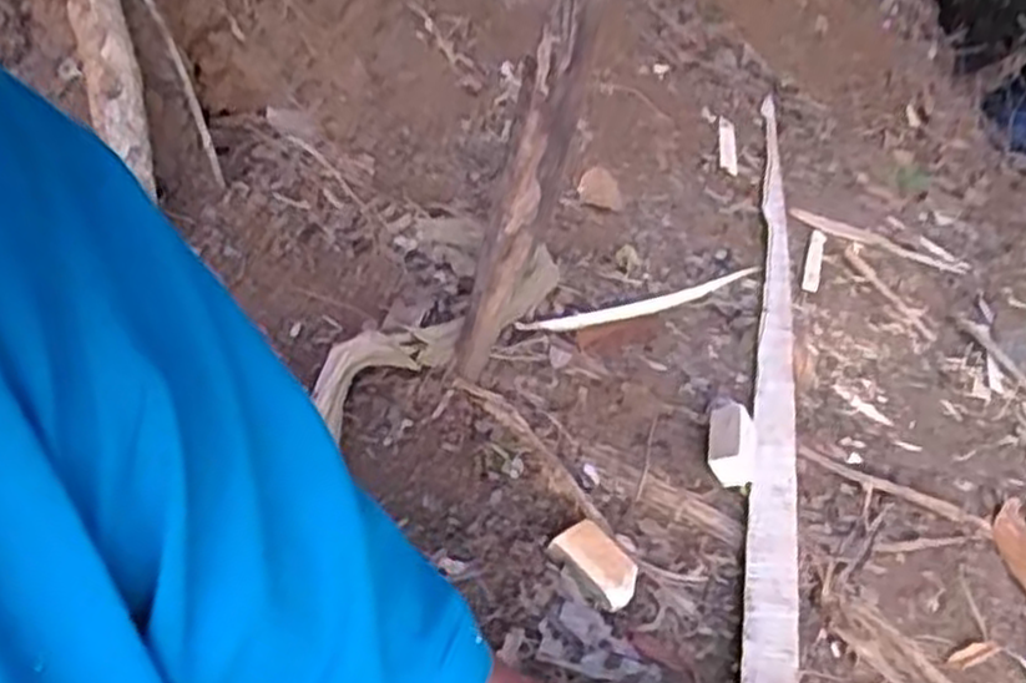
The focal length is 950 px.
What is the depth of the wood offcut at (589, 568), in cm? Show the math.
Edge pixels: (558, 534), (630, 601)
True size ≈ 8.9 cm
Size in the image = √((630 − 558)² + (601 − 534)²) = 98 px
Distance = focal length × true size / size in the image = 950 × 8.9 / 98 = 86.3 cm
